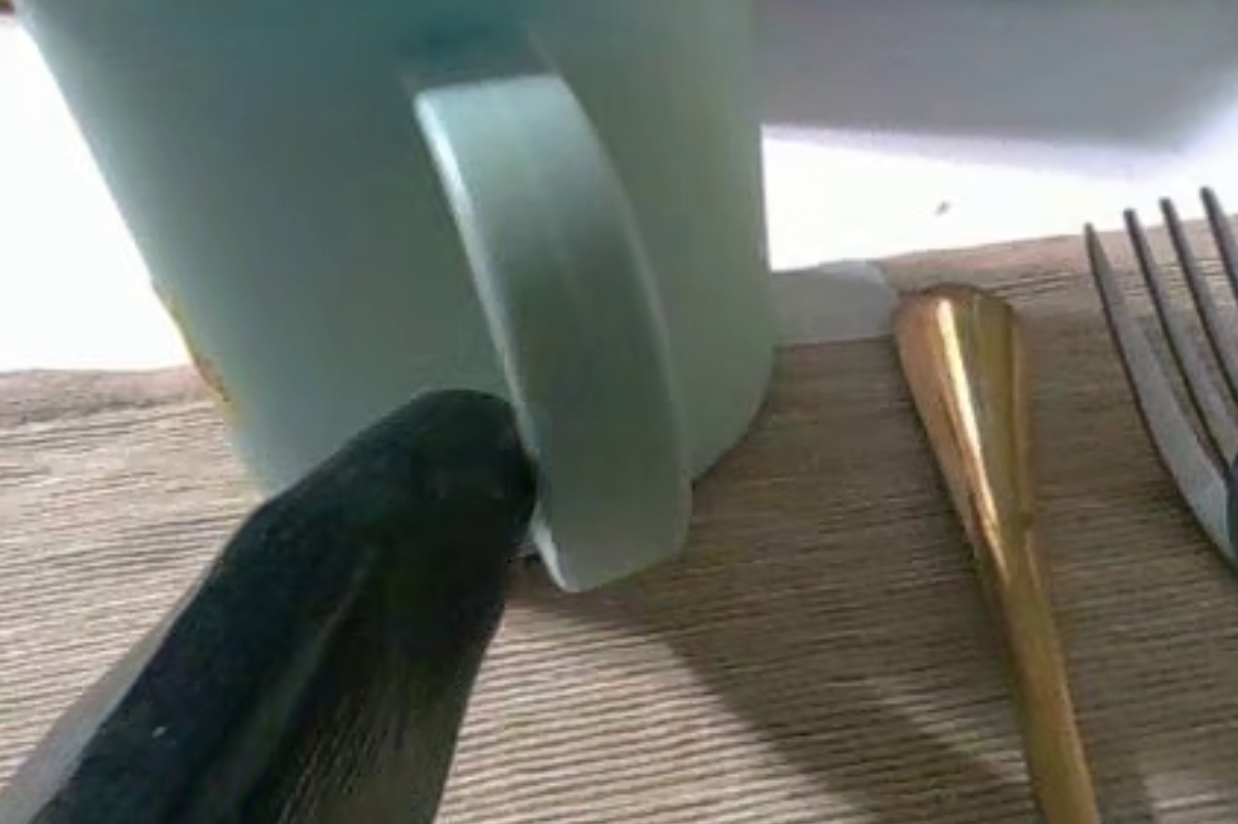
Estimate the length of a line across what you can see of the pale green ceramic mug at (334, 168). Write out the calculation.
True size: about 7.0 cm
Endpoints: (103, 178), (760, 151)
Size in pixels = sqrt((760 - 103)^2 + (178 - 151)^2) = 658 px
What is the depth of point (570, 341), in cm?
9.2
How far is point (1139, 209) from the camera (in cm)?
20.0
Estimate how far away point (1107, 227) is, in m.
0.197
